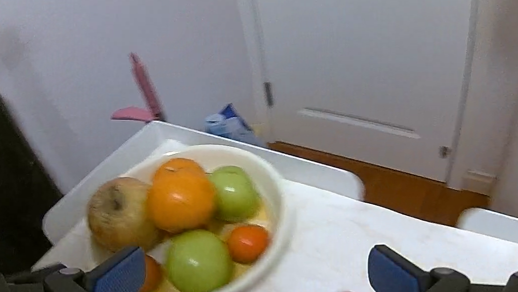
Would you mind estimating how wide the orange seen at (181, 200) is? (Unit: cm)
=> 5.8 centimeters
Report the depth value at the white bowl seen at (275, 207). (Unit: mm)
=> 353 millimeters
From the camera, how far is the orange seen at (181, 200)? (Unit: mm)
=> 290 millimeters
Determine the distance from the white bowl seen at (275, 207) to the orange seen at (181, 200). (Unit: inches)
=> 4.0 inches
